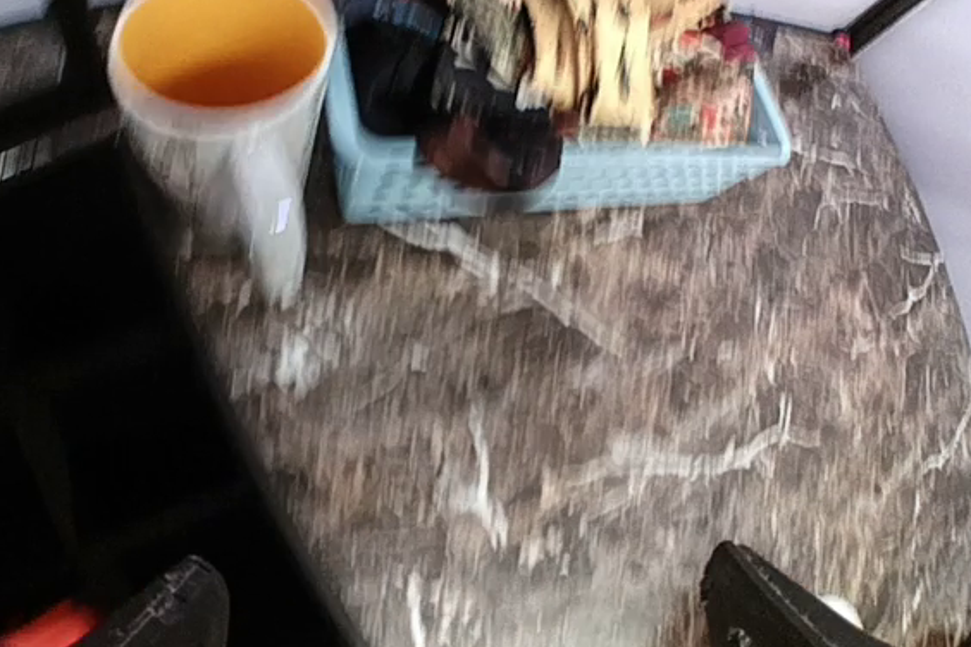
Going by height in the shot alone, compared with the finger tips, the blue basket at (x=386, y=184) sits higher.
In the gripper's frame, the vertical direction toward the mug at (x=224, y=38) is up.
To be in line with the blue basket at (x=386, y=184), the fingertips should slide 0.036 m left.
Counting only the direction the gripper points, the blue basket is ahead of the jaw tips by 0.209 m.
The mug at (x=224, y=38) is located 0.245 m from the end effector's fingertips.
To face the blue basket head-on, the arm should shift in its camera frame up.
